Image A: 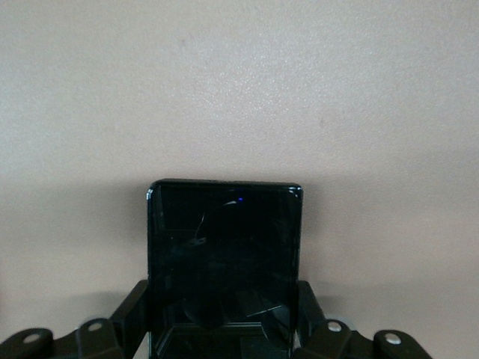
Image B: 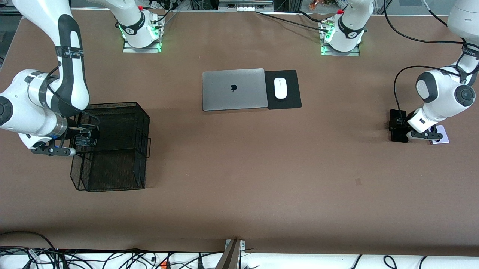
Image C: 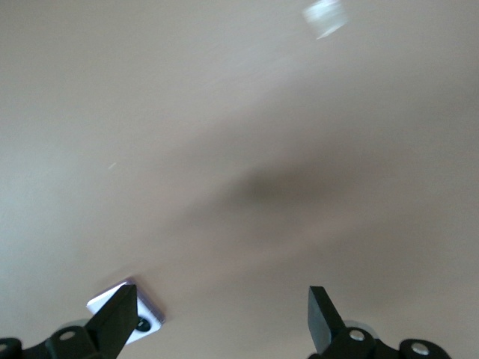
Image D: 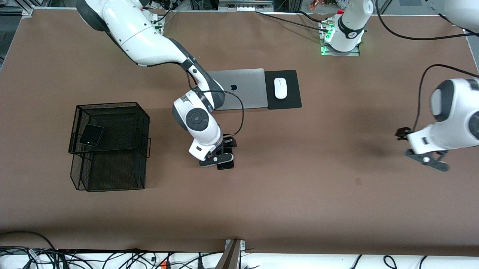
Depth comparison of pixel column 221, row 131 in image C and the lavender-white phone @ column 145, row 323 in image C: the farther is the lavender-white phone @ column 145, row 323 in image C.
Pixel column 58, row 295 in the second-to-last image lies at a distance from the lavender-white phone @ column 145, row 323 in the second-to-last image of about 14cm.
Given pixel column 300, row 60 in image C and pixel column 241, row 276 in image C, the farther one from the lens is pixel column 241, row 276 in image C.
